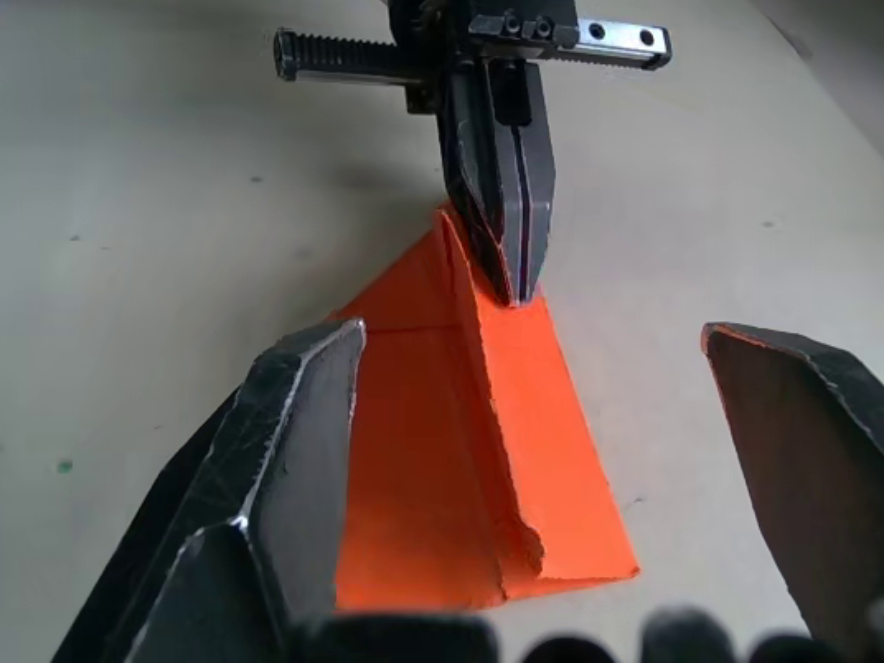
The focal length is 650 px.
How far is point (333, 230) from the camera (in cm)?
21.0
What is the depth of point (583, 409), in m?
0.185
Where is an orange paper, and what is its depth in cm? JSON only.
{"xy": [482, 507], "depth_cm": 15.7}
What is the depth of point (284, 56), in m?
0.180
